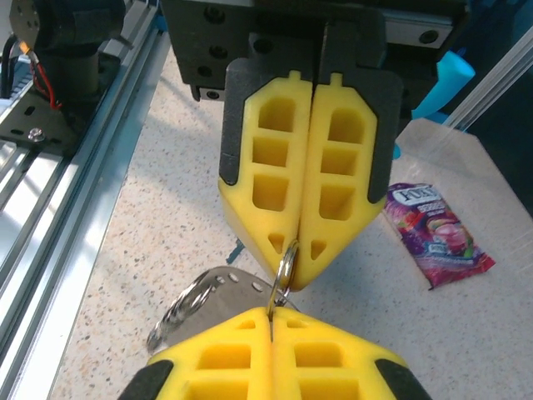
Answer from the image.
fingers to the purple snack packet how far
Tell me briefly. The gap from the gripper tips to the purple snack packet is around 39.2 cm.
